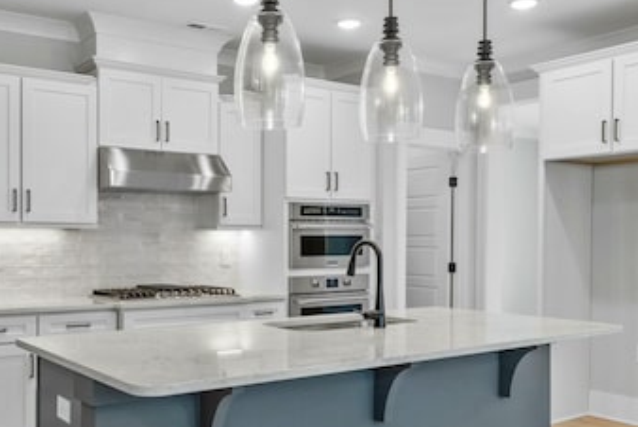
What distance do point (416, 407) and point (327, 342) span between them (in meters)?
0.66

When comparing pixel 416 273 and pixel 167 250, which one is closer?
pixel 167 250

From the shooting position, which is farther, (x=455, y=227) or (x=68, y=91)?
(x=455, y=227)

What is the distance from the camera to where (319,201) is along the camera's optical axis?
220 inches

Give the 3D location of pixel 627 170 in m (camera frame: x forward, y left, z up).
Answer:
(5.44, -2.14, 0.29)

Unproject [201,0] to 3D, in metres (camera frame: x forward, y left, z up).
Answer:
(4.49, 0.71, 1.26)

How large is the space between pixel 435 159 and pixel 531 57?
1.14m

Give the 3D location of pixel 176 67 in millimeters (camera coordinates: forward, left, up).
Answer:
(5002, 954, 971)

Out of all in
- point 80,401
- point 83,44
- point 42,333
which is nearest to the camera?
point 80,401

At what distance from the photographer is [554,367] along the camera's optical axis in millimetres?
5379

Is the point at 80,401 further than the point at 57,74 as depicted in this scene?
No

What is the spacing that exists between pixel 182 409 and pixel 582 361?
3923 millimetres

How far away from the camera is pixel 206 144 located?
512 cm

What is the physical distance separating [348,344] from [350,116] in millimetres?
3250

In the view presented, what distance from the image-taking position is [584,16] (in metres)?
4.99

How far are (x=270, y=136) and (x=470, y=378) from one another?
263cm

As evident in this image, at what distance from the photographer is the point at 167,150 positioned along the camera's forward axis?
4.93m

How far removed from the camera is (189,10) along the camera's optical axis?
4.66 meters

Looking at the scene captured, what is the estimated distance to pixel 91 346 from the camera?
2552mm

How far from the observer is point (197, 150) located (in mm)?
5072

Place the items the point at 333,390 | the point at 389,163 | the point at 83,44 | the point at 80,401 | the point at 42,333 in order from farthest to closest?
the point at 389,163 → the point at 83,44 → the point at 42,333 → the point at 333,390 → the point at 80,401

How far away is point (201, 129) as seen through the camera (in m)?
5.10

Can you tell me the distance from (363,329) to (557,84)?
2.70m
